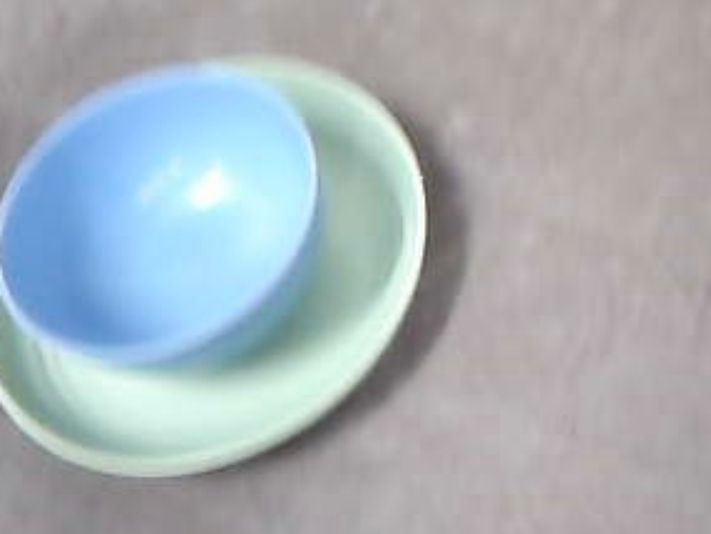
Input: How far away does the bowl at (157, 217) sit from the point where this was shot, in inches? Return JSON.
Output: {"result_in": 20.5}
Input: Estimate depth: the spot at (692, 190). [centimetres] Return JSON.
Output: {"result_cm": 46.3}
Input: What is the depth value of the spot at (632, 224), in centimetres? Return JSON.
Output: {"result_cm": 46.2}
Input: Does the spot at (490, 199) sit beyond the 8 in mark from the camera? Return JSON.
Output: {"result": true}
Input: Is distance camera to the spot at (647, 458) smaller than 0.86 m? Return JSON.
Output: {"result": true}
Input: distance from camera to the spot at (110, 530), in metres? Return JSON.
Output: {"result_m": 0.458}
